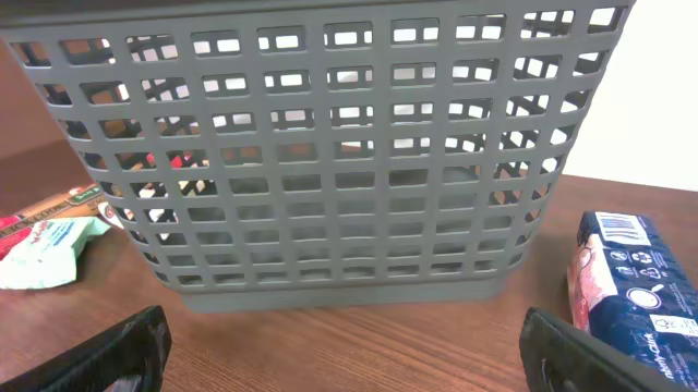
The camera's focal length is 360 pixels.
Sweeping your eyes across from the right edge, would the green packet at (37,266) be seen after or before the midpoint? after
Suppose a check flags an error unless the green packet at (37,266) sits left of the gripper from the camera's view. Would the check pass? yes
